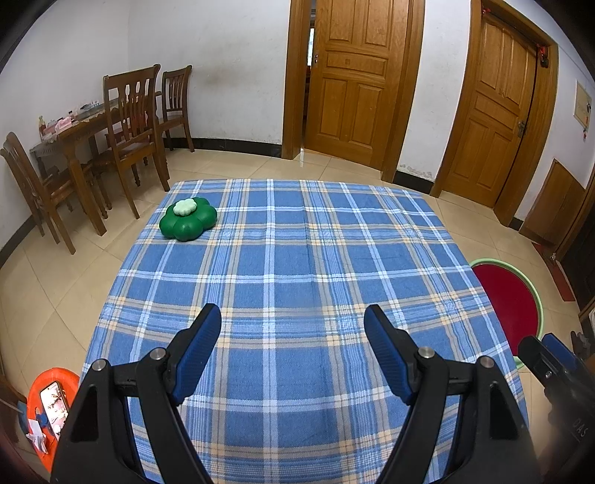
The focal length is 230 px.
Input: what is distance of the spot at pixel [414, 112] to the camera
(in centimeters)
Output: 131
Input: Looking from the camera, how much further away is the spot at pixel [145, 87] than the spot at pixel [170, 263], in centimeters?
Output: 66
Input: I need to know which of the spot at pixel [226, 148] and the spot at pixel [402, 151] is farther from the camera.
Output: spot at pixel [226, 148]
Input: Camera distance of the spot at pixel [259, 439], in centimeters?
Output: 15
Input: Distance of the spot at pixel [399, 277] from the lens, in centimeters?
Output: 29
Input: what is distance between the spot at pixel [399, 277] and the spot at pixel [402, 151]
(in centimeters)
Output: 165
